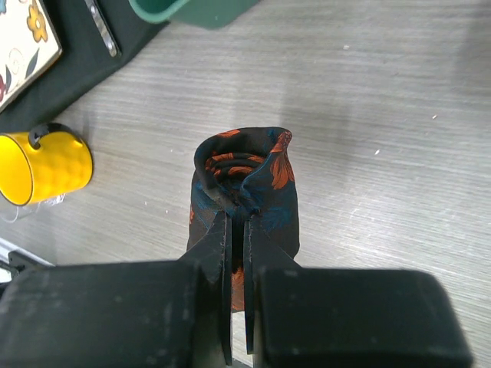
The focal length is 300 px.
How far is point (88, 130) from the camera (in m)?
0.40
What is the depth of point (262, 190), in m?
0.15
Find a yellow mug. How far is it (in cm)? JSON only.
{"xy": [44, 161], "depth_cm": 34.6}
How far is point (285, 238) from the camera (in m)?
0.16
